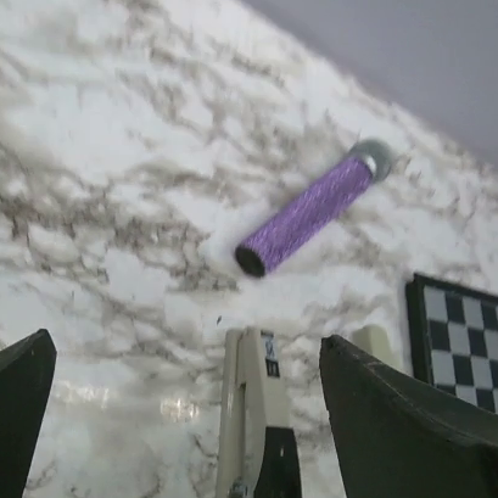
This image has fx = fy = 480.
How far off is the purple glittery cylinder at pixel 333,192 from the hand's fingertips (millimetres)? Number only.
363
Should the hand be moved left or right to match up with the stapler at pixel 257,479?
right
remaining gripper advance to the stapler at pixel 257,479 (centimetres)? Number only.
3.3
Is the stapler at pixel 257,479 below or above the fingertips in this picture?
below
